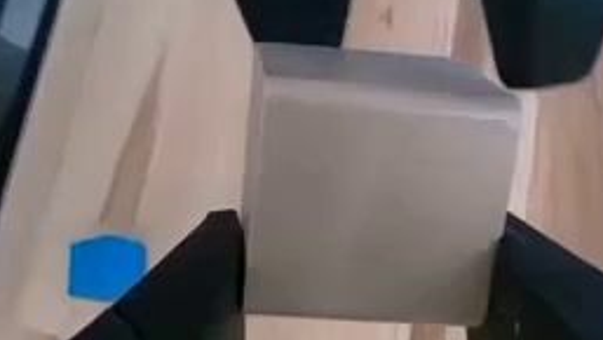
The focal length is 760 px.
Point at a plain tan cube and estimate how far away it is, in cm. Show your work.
Location: (378, 165)
Opposite edges: (245, 176), (507, 198)
Size in pixels = √((507 - 245)² + (198 - 176)²) = 263 px
True size ≈ 3.1 cm
Depth = focal length · true size / size in pixels = 760 · 3.1 / 263 = 9.0 cm
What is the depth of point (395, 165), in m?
0.088
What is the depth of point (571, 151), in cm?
31.4
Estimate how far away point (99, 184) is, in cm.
47.0
